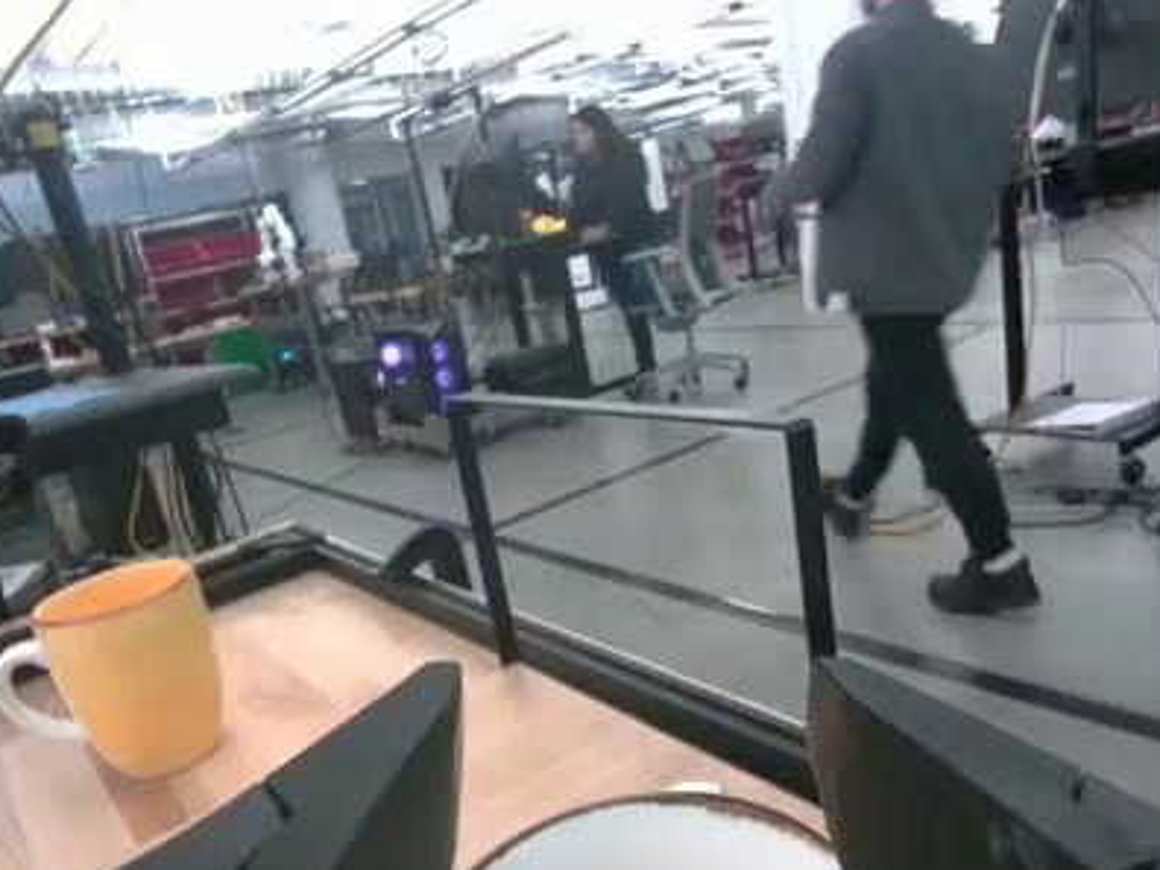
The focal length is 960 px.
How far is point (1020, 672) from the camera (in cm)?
198.2
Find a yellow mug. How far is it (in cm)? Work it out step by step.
Location: (121, 645)
Edges: (87, 580), (121, 771)
Apparent span = sqrt((121 - 87)^2 + (771 - 580)^2) = 194 px
True span: about 10.7 cm
Depth = focal length * true span / apparent span = 960 * 10.7 / 194 = 52.9 cm
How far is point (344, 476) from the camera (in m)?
4.868
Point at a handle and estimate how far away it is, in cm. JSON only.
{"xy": [4, 686], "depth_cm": 55.1}
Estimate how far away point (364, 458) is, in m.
5.093
